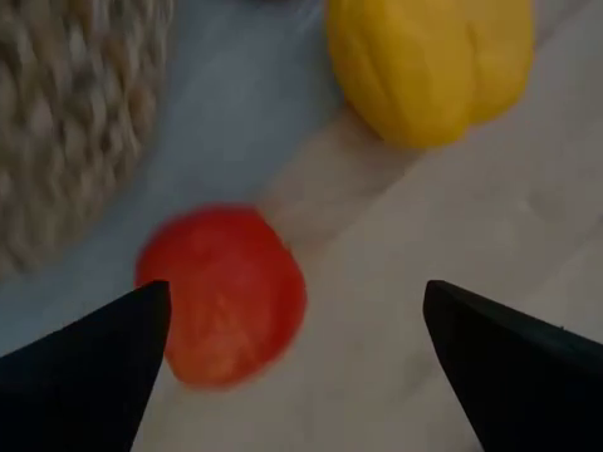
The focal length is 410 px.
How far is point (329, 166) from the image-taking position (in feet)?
0.744

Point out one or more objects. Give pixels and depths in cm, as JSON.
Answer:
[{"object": "tomato", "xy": [222, 295], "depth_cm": 14.8}]

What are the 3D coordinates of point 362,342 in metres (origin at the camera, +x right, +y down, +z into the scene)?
(0.034, 0.067, 0.236)

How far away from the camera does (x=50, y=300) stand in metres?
0.203

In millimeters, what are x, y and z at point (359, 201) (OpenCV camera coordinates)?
(32, -14, 231)

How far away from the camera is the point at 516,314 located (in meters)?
0.087

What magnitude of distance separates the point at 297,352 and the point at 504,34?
7.06 inches

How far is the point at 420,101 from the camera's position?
0.548 feet

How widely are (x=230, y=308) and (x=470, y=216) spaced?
0.522ft

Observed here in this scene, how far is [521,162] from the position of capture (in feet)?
0.806

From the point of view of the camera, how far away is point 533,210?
0.814 feet

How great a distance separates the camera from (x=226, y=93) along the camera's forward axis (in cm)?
21.4

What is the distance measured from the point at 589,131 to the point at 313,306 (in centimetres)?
19.1

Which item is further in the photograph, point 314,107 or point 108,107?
point 314,107

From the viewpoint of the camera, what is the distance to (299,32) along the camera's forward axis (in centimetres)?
21.9

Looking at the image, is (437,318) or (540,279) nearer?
(437,318)

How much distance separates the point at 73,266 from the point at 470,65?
0.208 m

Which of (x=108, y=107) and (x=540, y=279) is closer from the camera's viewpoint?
(x=108, y=107)
